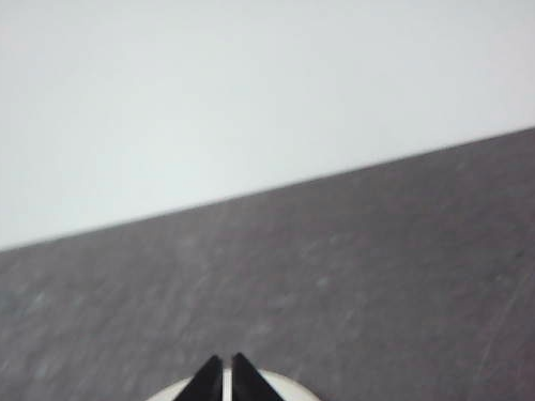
The gripper must shift which way to line up with the white plate at (297, 396), left or right?
Answer:
I'd say right.
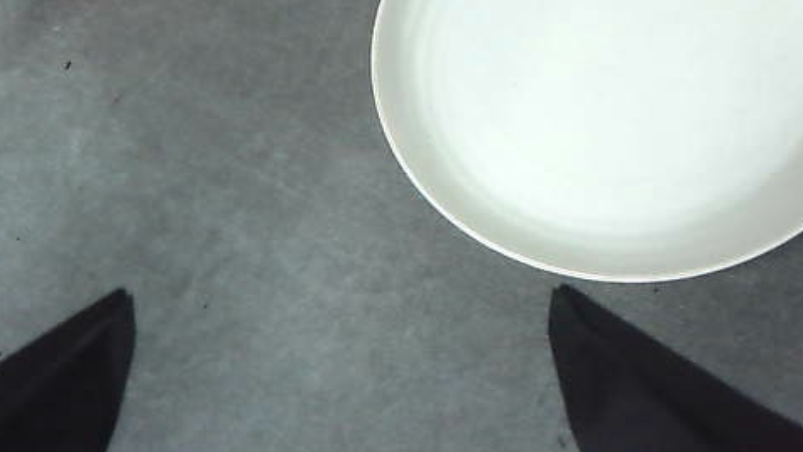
The gripper must shift which way to line up with the white plate at (622, 55), left or right?
Answer:
I'd say right.
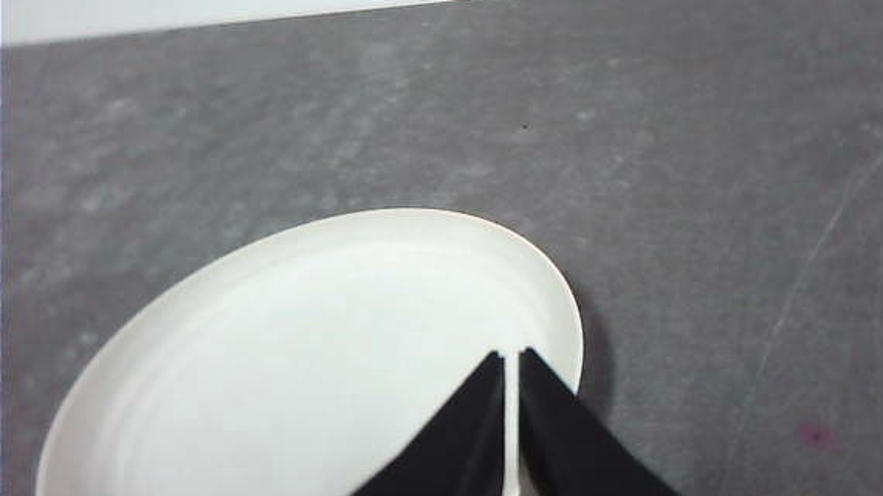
The gripper must shift which way to line up with the white plate at (245, 402), left or right?
Answer:
I'd say left.
